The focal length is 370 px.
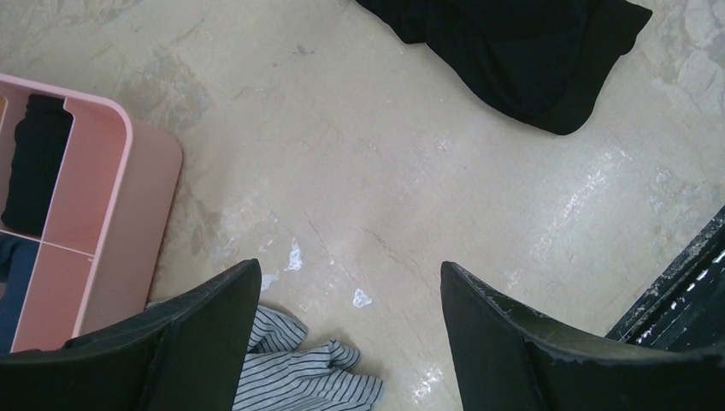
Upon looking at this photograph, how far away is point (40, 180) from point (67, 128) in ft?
0.15

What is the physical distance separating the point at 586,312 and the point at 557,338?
0.30 metres

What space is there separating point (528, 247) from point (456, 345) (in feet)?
0.76

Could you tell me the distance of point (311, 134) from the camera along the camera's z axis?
34.0 cm

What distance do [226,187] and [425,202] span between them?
0.610 feet

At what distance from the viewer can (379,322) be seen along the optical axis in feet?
1.09

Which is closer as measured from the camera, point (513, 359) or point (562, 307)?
point (513, 359)

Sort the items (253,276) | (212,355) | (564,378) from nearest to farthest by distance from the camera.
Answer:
(564,378)
(212,355)
(253,276)

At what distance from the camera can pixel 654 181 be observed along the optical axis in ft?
1.03

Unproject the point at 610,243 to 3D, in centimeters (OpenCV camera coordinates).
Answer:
(21.1, 3.1, 31.6)

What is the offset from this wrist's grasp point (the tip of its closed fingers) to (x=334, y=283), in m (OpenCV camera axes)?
(-0.022, 0.045, 0.188)

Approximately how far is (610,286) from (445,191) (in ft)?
0.53

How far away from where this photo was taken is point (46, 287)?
0.30 m

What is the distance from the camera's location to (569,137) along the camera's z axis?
1.048 ft

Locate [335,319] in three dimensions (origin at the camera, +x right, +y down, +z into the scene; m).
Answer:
(-0.029, 0.102, 0.336)

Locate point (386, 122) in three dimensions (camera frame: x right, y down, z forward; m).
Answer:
(0.018, -0.077, 0.334)

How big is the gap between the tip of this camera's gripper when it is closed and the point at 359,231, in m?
0.19

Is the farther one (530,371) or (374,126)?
(374,126)

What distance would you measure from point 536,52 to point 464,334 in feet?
0.85

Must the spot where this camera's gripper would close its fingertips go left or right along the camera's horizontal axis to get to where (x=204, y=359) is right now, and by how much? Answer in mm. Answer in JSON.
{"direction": "left", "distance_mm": 36}

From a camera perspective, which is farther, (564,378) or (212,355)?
(212,355)

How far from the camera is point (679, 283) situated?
309mm

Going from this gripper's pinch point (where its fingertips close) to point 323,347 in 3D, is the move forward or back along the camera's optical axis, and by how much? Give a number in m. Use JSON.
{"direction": "forward", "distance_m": 0.160}

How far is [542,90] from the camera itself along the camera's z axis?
29.6 cm

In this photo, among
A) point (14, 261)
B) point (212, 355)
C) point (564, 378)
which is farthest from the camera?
point (14, 261)

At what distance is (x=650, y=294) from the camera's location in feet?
1.02

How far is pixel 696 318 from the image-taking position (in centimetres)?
30.5
